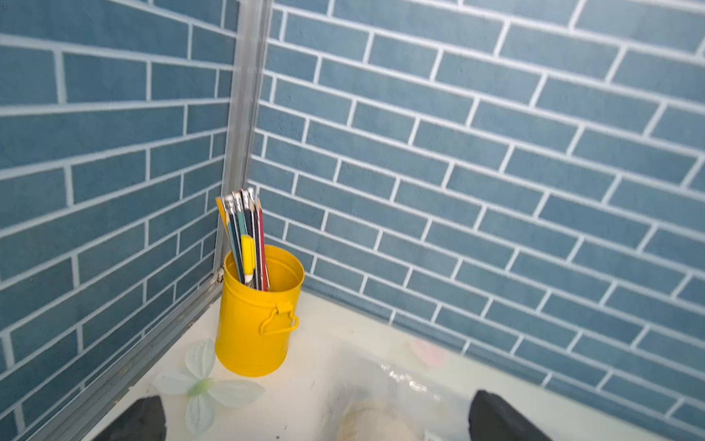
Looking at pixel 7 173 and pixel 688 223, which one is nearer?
pixel 7 173

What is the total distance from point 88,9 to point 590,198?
0.568 meters

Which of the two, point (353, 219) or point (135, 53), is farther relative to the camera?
point (353, 219)

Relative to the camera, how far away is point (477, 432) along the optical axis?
93mm

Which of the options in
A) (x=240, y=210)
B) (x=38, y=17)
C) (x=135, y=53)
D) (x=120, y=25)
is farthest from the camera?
(x=240, y=210)

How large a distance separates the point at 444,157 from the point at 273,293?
0.965ft

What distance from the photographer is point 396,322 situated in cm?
57.0

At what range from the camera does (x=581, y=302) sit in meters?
0.499

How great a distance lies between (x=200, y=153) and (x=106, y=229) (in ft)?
0.526

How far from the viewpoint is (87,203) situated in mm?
275

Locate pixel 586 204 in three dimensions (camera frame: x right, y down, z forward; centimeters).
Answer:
(29.9, -2.0, 45.9)

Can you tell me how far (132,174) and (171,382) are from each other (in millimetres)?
215

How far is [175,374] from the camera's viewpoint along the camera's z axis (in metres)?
0.350

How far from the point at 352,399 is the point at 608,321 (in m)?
0.375

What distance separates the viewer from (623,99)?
16.41 inches

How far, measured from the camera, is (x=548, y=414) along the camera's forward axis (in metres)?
0.473

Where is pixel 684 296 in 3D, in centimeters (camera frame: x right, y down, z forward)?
(41.9, 9.0, 46.9)

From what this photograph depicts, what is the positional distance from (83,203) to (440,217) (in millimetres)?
438

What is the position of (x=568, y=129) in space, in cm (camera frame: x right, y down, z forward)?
(26.4, -10.5, 43.6)

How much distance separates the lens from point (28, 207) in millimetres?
224

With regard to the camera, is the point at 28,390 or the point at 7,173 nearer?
the point at 7,173

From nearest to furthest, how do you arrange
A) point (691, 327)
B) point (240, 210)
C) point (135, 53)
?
point (135, 53), point (240, 210), point (691, 327)

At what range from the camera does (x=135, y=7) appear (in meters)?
0.266
